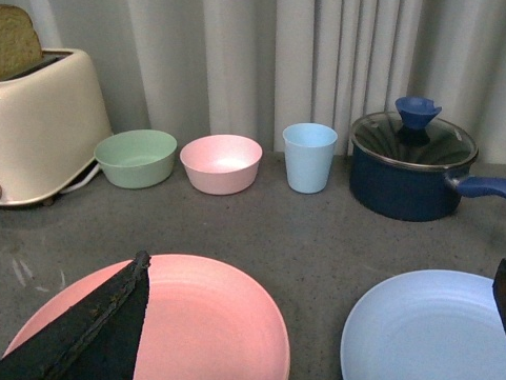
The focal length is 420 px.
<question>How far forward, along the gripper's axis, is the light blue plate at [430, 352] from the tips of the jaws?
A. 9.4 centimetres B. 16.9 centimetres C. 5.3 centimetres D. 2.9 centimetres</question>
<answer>B</answer>
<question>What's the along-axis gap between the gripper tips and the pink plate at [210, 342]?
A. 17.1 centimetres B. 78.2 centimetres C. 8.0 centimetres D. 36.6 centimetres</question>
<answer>A</answer>
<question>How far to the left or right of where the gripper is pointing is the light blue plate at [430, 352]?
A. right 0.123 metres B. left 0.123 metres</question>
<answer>A</answer>
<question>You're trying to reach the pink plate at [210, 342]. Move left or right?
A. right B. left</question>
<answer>B</answer>
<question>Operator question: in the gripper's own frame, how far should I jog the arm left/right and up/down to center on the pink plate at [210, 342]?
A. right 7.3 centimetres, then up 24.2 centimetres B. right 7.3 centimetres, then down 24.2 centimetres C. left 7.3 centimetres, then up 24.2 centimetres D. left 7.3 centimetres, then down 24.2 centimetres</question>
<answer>D</answer>
